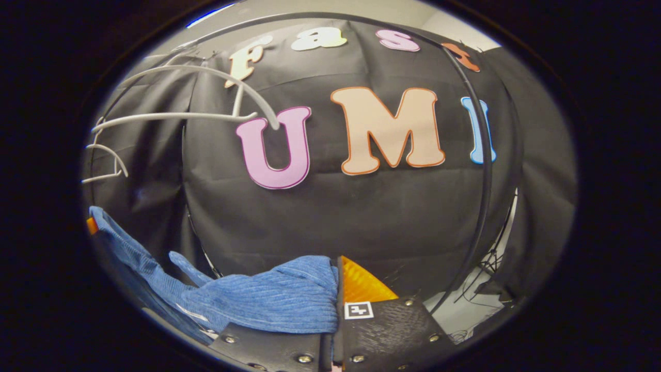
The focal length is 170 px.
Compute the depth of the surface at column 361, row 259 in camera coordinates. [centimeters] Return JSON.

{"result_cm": 53.8}

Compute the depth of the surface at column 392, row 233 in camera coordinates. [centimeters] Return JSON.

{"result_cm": 50.9}

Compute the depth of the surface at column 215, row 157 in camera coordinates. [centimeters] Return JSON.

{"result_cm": 52.4}

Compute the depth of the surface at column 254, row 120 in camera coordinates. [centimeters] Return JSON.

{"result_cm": 49.1}

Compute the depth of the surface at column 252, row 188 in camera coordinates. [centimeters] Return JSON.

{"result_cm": 54.2}

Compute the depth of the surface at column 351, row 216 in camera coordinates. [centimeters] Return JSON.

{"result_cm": 51.6}

